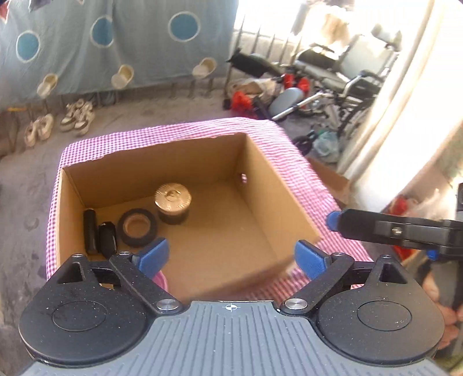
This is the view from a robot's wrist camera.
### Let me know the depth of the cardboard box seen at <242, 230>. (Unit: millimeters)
Its depth is about 356 millimeters.

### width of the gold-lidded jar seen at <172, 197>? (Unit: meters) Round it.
Probably around 0.05 meters.

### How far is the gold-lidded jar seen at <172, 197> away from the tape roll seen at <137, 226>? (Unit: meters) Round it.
Estimated: 0.07 meters.

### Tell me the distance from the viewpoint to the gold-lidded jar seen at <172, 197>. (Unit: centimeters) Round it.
Around 32 centimeters.

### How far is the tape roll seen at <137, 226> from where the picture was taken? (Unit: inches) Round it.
The depth is 12 inches.

